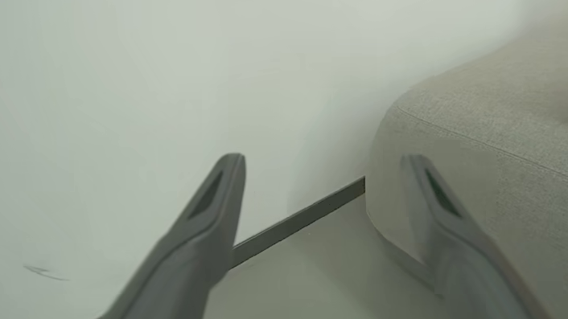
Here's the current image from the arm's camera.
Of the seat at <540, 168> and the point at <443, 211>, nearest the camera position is the point at <443, 211>.
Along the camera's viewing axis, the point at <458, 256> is 0.07 m out.
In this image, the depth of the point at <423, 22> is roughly 0.84 m.
